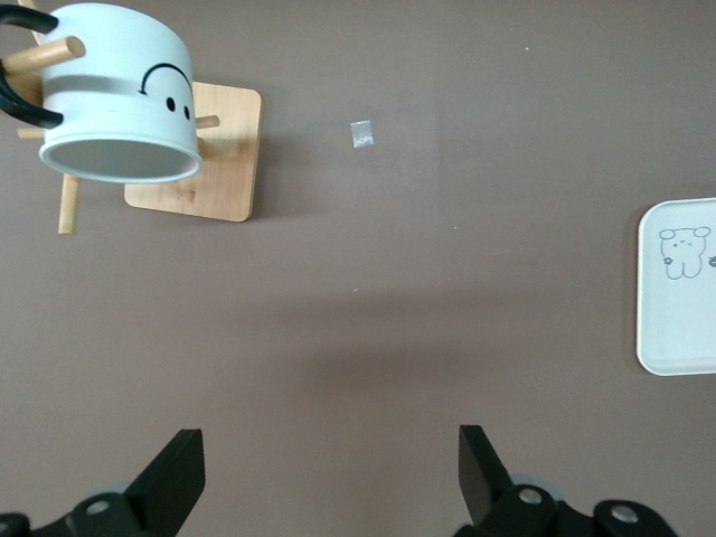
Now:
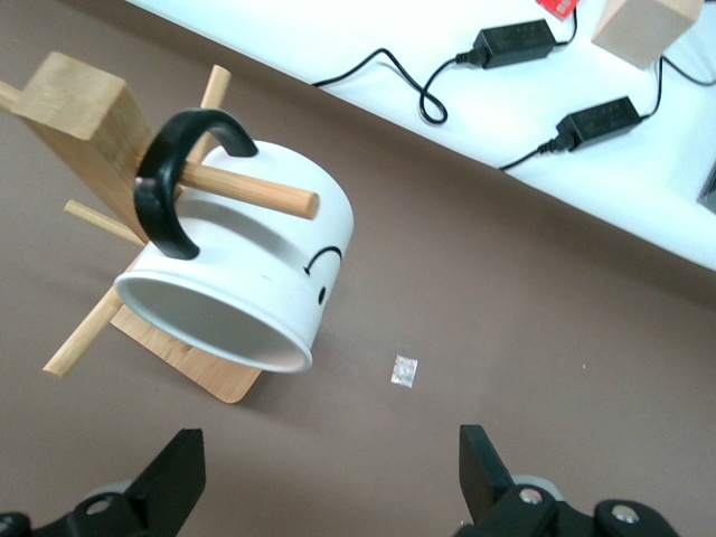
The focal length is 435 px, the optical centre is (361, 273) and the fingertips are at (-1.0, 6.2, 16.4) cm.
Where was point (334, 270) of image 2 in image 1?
[174, 81]
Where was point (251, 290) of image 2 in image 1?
[107, 123]
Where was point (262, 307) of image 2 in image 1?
[123, 131]
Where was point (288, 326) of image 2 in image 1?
[153, 136]
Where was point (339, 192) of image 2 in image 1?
[140, 18]
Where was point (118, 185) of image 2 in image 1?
out of view
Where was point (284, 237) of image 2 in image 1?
[109, 76]
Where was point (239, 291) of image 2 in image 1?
[102, 127]
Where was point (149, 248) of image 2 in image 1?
[45, 131]
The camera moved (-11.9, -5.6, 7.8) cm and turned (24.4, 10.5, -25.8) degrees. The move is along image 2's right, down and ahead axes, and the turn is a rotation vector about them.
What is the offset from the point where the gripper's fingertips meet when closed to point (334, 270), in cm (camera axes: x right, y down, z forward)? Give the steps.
Same point in image 1: (174, 81)
Lens distortion: small
Without the rotation = (174, 81) rotated by (-24.4, -10.5, 25.8) degrees = (165, 191)
Disparity in x = 165 − 334 = -169 px
Pixels from centre = 165 − 361 = -196 px
Depth = (focal length × move right − pixels from centre × move ahead) ÷ disparity = (435 × (-11.9) − (-196) × 7.8) ÷ (-169) = (-5176.5 − (-1528.8)) ÷ (-169) = -3647.7 ÷ (-169) = 21.6 cm
Right of the camera = (x − centre x) × depth ÷ focal length = (334 − 361) × 21.6 ÷ 435 = -1.3 cm
Down from the camera = (y − centre y) × depth ÷ focal length = (270 − 273) × 21.6 ÷ 435 = -0.1 cm
From the fingertips = (right, down, depth) − fingertips = (-1.3, -0.1, 21.6) − (-1.0, 6.2, 16.4) = (-0.3, -6.3, 5.2) cm
Is that point where the fingertips would close? no
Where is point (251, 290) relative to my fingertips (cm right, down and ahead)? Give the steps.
Same point in image 1: (107, 123)
Lens distortion: small
Without the rotation = (107, 123) rotated by (-24.4, -10.5, 25.8) degrees = (79, 190)
Disparity in x = 79 − 251 = -172 px
Pixels from centre = 79 − 361 = -282 px
Depth = (focal length × move right − pixels from centre × move ahead) ÷ disparity = (435 × (-11.9) − (-282) × 7.8) ÷ (-172) = (-5176.5 − (-2199.6)) ÷ (-172) = -2976.9 ÷ (-172) = 17.3 cm
Right of the camera = (x − centre x) × depth ÷ focal length = (251 − 361) × 17.3 ÷ 435 = -4.4 cm
Down from the camera = (y − centre y) × depth ÷ focal length = (290 − 273) × 17.3 ÷ 435 = 0.7 cm
From the fingertips = (right, down, depth) − fingertips = (-4.4, 0.7, 17.3) − (-1.0, 6.2, 16.4) = (-3.4, -5.5, 0.9) cm
Is that point where the fingertips would close? no
